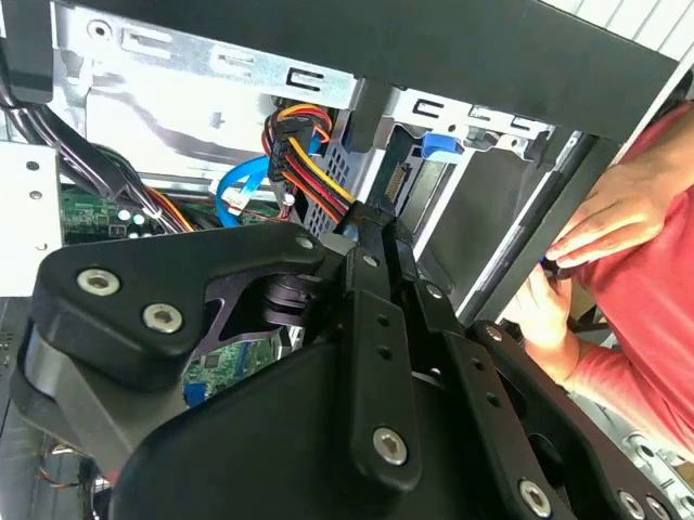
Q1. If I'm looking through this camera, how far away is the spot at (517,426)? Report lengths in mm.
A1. 82

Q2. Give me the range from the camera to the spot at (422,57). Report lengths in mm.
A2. 137

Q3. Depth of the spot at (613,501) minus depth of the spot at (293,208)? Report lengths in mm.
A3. -203

